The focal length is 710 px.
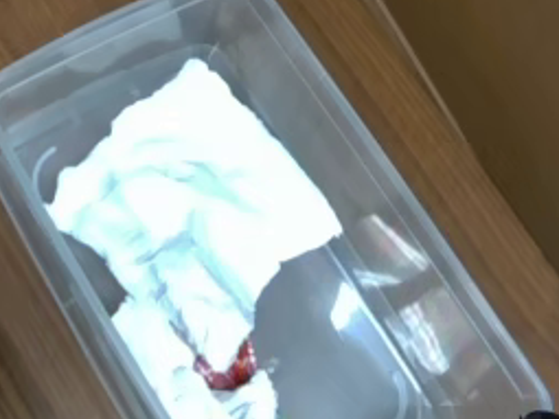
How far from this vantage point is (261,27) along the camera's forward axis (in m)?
0.45

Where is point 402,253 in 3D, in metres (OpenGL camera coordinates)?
(0.073, -0.027, -0.453)

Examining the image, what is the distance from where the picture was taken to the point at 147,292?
1.372 feet

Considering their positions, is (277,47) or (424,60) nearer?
(277,47)

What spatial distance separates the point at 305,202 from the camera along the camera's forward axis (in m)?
0.47

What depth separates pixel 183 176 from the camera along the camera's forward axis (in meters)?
0.45

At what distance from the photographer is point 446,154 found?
1.840 ft

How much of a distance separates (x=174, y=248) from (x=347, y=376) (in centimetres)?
14.6

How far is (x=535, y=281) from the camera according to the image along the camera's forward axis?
55.6cm

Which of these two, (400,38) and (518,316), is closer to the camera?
(518,316)

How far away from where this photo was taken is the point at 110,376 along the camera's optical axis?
43.0 centimetres

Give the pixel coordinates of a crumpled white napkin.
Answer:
[191, 187]

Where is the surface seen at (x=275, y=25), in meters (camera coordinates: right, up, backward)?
(-0.004, 0.115, -0.445)

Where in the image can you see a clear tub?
[123,23]

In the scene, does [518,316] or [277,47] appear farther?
[518,316]

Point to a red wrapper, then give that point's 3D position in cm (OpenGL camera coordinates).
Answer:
(233,374), at (-2.8, -9.5, -41.5)

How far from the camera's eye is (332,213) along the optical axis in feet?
1.56

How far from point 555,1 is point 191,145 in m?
0.25

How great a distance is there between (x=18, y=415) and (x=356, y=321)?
22.6cm

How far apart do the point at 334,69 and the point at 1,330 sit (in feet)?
1.00
